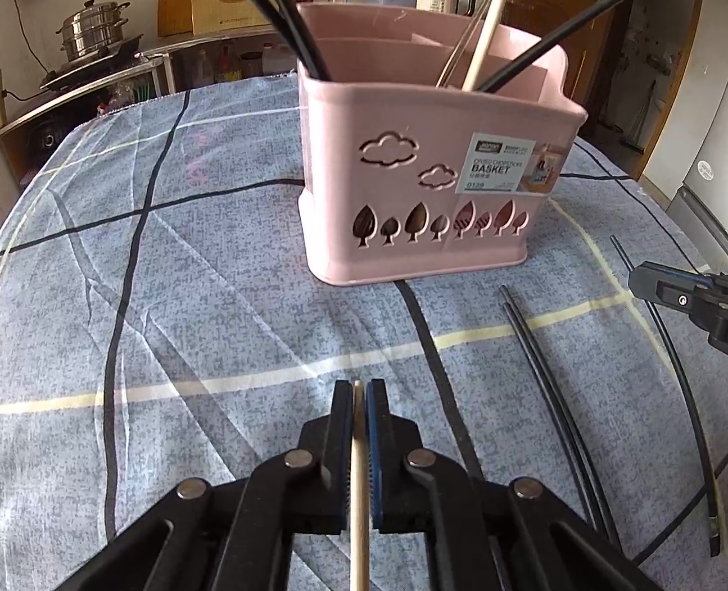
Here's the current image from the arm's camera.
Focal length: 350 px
Order point column 407, row 316 and point column 560, row 200 by distance to the camera: which is closest?
Answer: Closer: point column 407, row 316
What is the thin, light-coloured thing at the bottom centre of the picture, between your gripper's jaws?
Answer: It is a light wooden-looking chopstick.
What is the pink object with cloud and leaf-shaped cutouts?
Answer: It is a plastic basket for holding chopsticks.
Find the depth of the blue checked tablecloth at column 138, row 308.
Answer: The camera is 16.5 cm from the blue checked tablecloth at column 138, row 308.
From the camera, how far is the pink plastic chopstick basket at column 419, row 185?
Answer: Close to 15.5 cm.
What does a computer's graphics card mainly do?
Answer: It processes and renders the images shown on the screen.
Point column 565, row 447 vs point column 175, row 302, which is nearer the lens?
Answer: Going with point column 565, row 447.
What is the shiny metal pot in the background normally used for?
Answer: Cooking food
